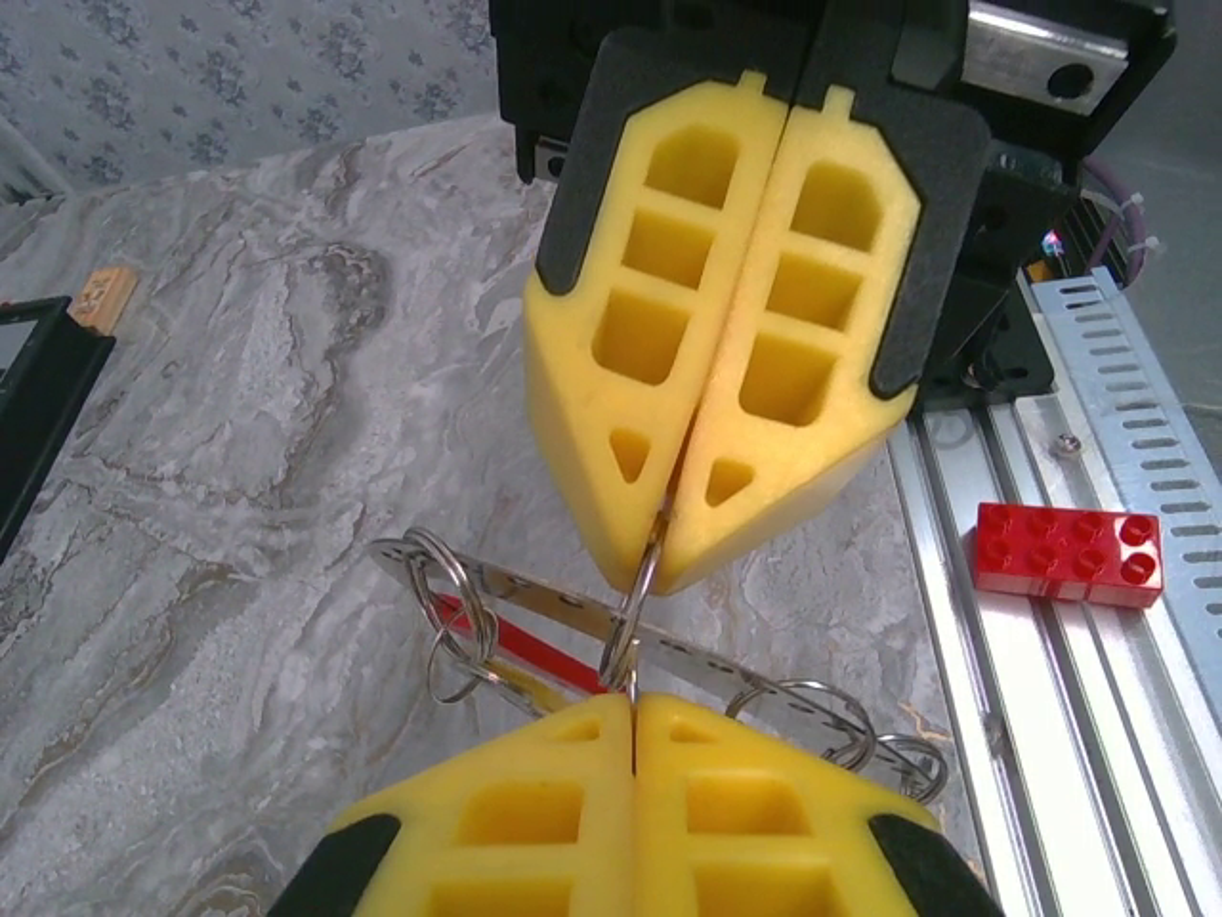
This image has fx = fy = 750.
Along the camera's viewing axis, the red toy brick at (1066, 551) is 29.2 centimetres out.
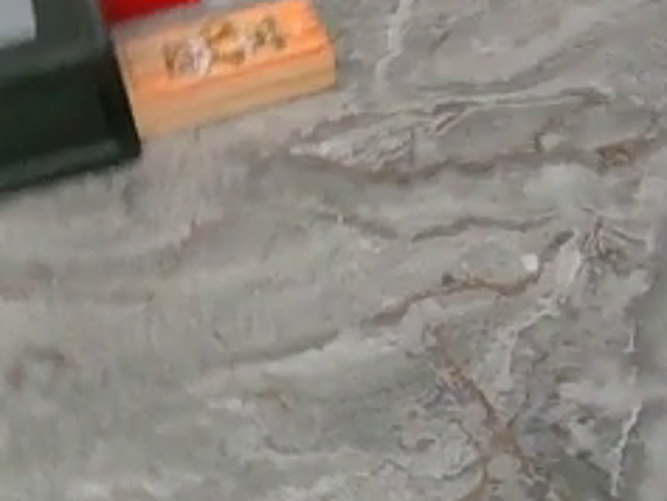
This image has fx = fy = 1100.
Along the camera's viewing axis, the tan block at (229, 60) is 32.2 centimetres out.
